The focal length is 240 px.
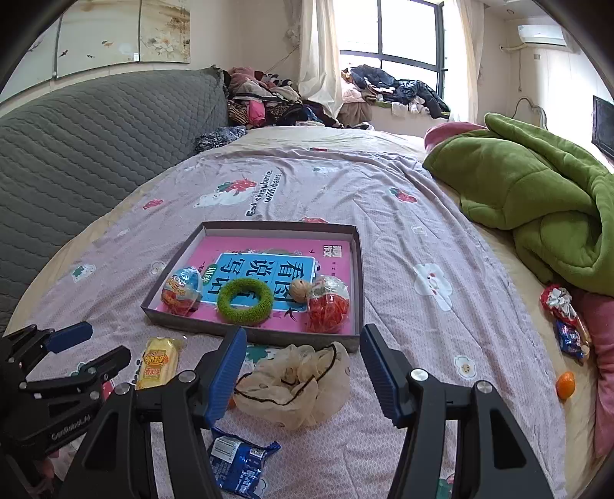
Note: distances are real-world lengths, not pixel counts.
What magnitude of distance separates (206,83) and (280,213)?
4.747 ft

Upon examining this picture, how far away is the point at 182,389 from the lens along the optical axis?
2.59 inches

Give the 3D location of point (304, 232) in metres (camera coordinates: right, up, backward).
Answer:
(-0.001, 0.064, -0.420)

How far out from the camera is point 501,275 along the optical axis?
32.3 centimetres

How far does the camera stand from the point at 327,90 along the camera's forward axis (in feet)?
6.012

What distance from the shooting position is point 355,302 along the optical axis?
309mm

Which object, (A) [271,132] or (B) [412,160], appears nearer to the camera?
(B) [412,160]

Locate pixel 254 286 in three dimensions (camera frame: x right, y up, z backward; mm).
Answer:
(-69, -25, -318)

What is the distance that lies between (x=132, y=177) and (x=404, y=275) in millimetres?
1030

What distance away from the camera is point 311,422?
166 millimetres

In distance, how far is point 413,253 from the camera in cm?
38.0

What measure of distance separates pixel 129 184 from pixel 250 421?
3.221ft

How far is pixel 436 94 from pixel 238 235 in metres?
3.157

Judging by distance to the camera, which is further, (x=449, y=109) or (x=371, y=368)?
(x=449, y=109)

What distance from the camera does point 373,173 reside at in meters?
0.642

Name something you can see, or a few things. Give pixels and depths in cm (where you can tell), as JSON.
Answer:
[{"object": "crumpled cream drawstring bag", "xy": [295, 384]}, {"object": "blue snack packet", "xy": [238, 464], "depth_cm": 13.9}, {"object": "grey quilted headboard", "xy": [96, 146]}, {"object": "green blanket", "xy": [537, 200]}]

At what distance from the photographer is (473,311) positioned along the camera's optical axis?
0.901ft

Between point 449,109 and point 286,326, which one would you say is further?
point 449,109
